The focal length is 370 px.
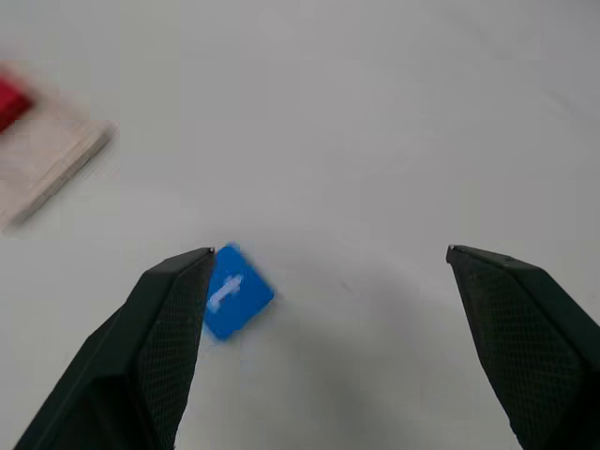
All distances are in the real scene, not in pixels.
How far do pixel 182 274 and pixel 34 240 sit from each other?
0.14m

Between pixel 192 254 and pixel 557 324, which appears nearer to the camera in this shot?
pixel 557 324

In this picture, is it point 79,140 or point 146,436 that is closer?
point 146,436

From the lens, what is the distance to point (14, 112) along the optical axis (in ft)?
0.59

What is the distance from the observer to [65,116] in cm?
18.5

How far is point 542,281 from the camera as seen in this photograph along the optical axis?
7.2 centimetres

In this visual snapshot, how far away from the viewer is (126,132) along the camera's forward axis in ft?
0.62

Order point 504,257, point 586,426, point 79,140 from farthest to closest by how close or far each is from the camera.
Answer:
point 79,140 > point 504,257 > point 586,426

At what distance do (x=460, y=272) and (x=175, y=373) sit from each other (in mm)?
74

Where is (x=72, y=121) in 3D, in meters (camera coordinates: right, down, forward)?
(-0.113, -0.053, 0.186)

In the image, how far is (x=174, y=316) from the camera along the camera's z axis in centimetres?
7.2

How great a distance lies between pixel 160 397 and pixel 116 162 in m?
0.15

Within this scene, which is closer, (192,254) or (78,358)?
(78,358)

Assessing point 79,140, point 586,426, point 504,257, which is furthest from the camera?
point 79,140

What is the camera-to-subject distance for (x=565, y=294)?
0.07 metres

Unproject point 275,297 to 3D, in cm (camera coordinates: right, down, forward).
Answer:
(-0.9, 3.3, 17.0)

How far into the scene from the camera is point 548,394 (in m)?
0.06

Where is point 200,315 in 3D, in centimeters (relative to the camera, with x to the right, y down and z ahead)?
(-2.3, 2.2, 9.0)

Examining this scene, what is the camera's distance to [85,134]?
0.610 ft

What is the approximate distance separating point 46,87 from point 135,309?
17.8 cm

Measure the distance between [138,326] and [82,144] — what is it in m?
0.16

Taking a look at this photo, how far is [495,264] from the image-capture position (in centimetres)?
8.0
